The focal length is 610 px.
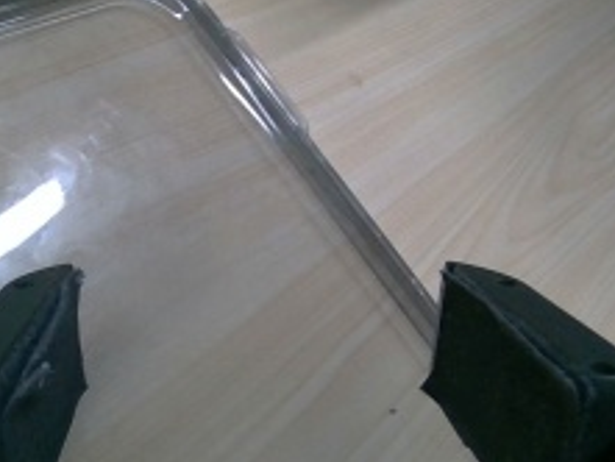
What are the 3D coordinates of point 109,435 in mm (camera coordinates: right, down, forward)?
(-43, 45, 125)

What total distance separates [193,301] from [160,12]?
9.3 centimetres

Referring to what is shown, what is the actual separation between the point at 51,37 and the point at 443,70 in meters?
0.16

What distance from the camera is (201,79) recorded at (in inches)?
7.16

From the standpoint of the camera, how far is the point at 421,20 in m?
0.27

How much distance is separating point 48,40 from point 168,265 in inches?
2.76

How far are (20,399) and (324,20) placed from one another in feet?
0.64

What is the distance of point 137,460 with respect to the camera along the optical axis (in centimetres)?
12.6

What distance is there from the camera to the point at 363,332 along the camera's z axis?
17.8 cm

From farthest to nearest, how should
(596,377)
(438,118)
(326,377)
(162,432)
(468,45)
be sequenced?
(468,45) → (438,118) → (326,377) → (162,432) → (596,377)

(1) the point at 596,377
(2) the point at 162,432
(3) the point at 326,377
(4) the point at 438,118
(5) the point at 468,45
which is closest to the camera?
(1) the point at 596,377

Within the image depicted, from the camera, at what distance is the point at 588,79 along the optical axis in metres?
0.33

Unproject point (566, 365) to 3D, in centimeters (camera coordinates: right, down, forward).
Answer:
(2.9, 1.6, 7.4)

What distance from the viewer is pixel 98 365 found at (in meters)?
0.13

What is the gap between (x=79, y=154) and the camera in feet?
0.49

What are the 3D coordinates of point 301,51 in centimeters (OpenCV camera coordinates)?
(-0.3, -6.2, 21.7)

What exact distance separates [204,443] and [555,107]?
0.24 metres

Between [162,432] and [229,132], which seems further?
[229,132]

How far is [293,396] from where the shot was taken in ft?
0.51

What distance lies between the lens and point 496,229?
238 millimetres

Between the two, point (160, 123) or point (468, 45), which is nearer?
point (160, 123)

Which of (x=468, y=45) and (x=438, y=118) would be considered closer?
(x=438, y=118)

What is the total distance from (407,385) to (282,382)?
0.04 m
